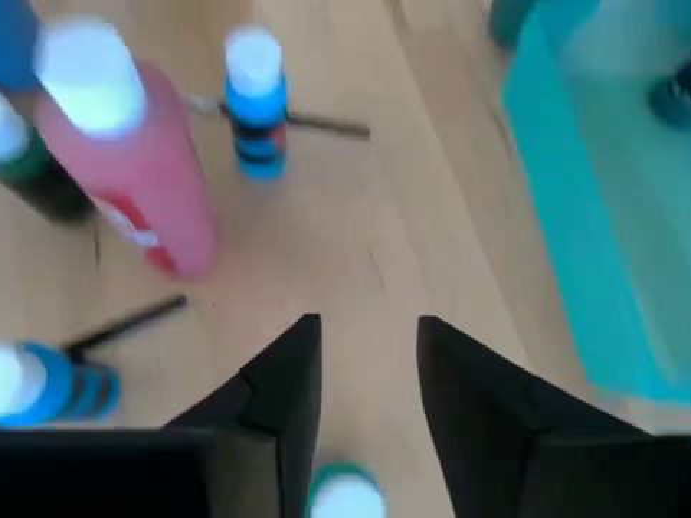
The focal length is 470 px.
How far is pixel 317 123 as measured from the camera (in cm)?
32.6

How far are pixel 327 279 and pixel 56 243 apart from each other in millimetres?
168

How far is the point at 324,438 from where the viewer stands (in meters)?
0.27

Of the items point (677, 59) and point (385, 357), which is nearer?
point (385, 357)

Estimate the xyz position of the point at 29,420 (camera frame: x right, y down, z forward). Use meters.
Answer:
(-0.126, 0.065, 0.182)

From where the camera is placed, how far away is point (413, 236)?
1.019 feet

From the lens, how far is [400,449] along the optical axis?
0.880 feet

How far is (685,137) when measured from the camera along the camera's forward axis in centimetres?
36.4

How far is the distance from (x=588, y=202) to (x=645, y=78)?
0.19 metres

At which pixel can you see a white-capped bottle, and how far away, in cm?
(347,495), 16.7 cm

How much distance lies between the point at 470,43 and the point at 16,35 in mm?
314

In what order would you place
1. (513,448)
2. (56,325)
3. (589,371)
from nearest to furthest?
(513,448) < (56,325) < (589,371)

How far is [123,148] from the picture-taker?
155 millimetres

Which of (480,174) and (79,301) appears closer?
(79,301)

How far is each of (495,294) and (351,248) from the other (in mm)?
98

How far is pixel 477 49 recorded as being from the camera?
14.43 inches

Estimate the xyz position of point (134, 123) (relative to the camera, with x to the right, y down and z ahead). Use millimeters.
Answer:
(-71, -46, 154)

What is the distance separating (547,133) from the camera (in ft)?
0.98
